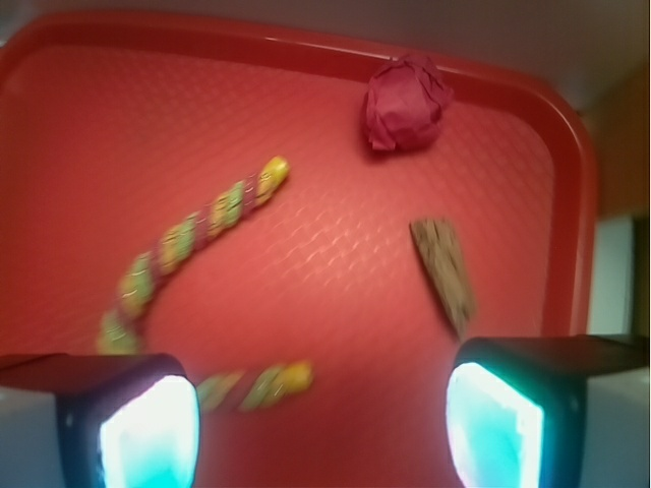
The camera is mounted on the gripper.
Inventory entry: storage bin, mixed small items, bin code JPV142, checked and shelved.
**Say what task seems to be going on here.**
A gripper seems to be positioned over a tray to pick up or sort the small items in it.

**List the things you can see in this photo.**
A red tray holds a crumpled pinkish-red ball, a brown piece that looks like wood, and a twisted multicoloured rope-like item, with two glowing gripper fingers in front.

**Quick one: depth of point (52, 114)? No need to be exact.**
20 cm.

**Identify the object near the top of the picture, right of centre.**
It is a crumpled, dark pinkish-red ball that looks like scrunched paper.

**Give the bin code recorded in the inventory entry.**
JPV142

